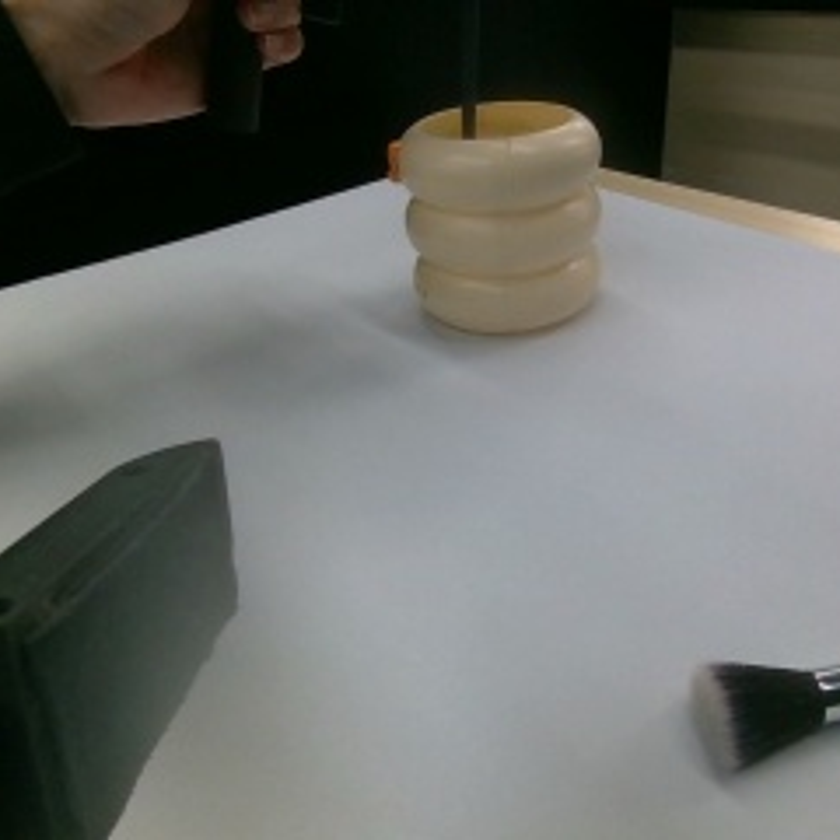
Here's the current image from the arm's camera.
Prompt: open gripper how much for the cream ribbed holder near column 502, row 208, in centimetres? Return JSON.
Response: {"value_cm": 9.5}

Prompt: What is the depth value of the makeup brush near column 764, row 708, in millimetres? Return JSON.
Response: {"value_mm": 187}

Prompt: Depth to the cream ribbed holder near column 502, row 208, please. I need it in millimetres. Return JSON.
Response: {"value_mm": 354}

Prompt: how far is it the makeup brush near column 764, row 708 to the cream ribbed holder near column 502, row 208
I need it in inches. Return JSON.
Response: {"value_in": 9.7}

